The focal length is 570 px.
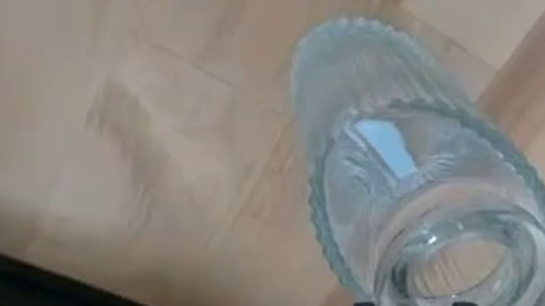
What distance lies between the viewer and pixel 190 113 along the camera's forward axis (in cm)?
16.9

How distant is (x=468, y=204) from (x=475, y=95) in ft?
0.221

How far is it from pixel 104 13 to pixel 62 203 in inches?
2.32

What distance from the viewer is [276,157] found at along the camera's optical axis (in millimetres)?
175

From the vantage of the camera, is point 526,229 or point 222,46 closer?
point 526,229

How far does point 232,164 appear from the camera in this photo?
0.577 feet

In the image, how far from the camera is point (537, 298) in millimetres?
112

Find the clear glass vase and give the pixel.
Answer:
[424,197]

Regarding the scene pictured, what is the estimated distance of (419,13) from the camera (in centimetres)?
15.8

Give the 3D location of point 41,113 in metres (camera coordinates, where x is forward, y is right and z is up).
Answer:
(0.168, -0.062, 0.010)

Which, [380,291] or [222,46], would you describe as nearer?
[380,291]

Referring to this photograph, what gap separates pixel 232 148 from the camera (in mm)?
173

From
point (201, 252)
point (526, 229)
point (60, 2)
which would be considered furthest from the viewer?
point (201, 252)

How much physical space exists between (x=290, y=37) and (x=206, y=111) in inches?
1.25

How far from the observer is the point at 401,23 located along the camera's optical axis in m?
0.159

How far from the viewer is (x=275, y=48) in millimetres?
161

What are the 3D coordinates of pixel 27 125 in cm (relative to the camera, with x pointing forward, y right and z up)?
(16.9, -6.6, 0.7)

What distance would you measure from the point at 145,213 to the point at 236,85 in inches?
1.98
